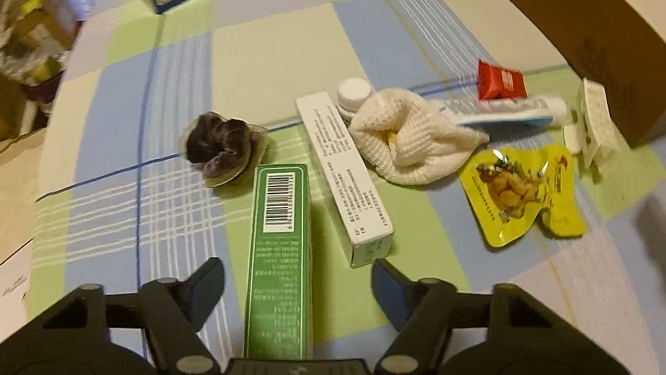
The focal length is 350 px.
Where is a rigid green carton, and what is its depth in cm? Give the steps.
Pixel: (281, 258)
Edge pixels: (249, 261), (311, 261)
Size in pixels = 311 - 249 = 62 px
Real size ≈ 3.2 cm
Depth = focal length * real size / size in pixels = 350 * 3.2 / 62 = 18.1 cm
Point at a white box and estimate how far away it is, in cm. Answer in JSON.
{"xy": [345, 173], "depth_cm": 21.9}
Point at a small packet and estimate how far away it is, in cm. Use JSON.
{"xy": [502, 85], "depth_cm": 26.7}
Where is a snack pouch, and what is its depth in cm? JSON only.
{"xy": [523, 195], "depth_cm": 21.6}
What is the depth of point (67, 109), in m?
0.34
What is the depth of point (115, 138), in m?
0.31
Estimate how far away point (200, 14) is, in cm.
40.5
